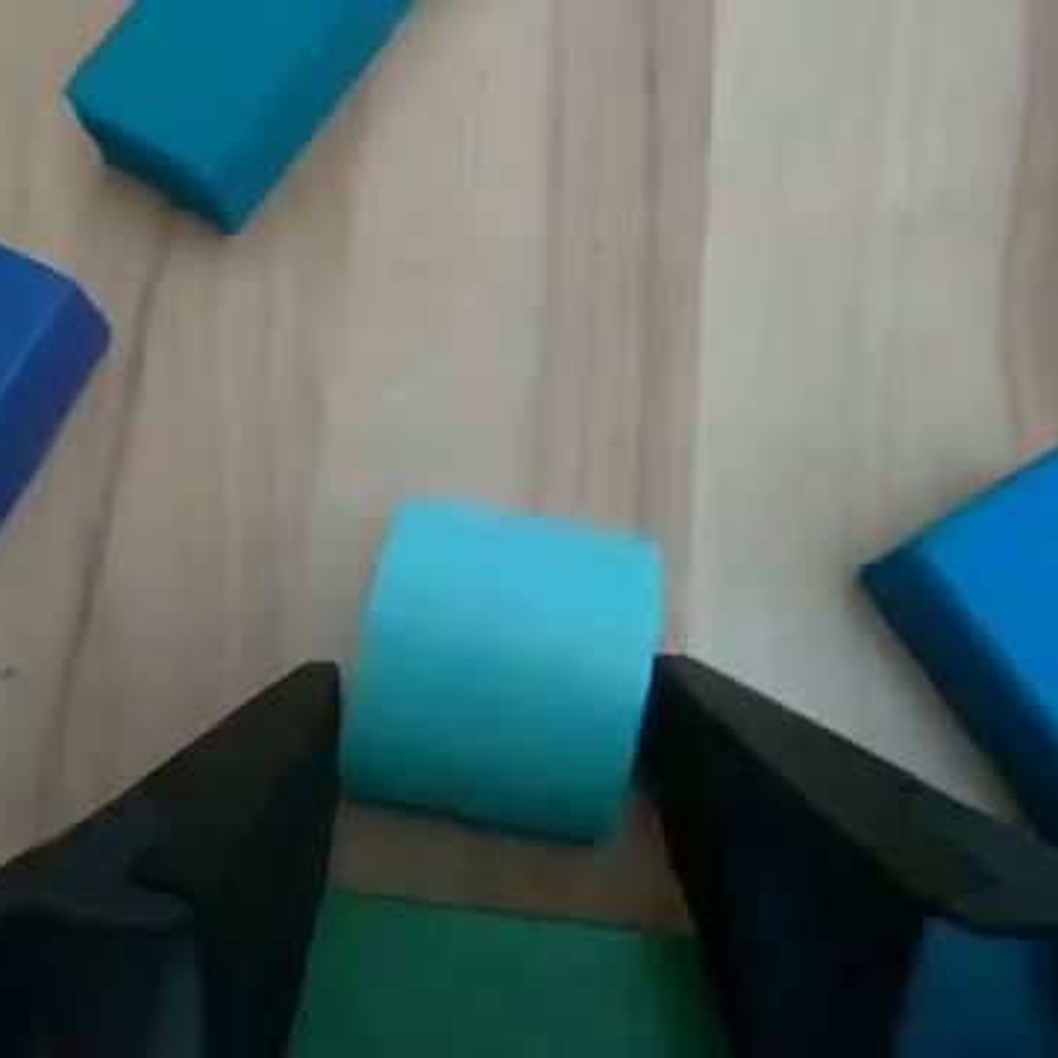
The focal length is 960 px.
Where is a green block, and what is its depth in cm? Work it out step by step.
Location: (477, 985)
Edge pixels: (312, 972), (700, 972)
Apparent span = 700 - 312 = 388 px
Real span ≈ 3.6 cm
Depth = focal length · real span / apparent span = 960 · 3.6 / 388 = 8.9 cm
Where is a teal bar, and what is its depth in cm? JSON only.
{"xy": [236, 86], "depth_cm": 10.8}
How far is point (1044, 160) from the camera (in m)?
0.12
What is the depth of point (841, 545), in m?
0.11
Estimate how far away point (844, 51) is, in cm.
11.9
